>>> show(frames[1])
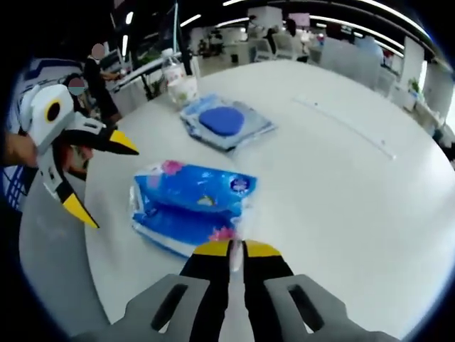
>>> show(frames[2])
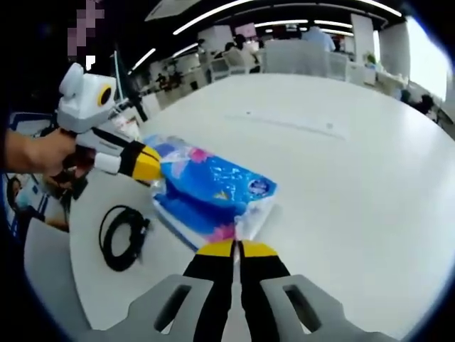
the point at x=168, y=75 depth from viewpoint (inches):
163.3
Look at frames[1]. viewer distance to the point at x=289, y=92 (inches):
14.4
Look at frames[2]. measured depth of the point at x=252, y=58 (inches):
78.0
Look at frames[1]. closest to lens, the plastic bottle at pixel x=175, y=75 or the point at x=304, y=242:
point at x=304, y=242
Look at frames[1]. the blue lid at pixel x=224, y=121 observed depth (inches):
10.8
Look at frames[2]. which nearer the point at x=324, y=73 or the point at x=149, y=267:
point at x=149, y=267
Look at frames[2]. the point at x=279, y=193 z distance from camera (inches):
7.2
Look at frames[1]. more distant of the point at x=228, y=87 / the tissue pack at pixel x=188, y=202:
point at x=228, y=87
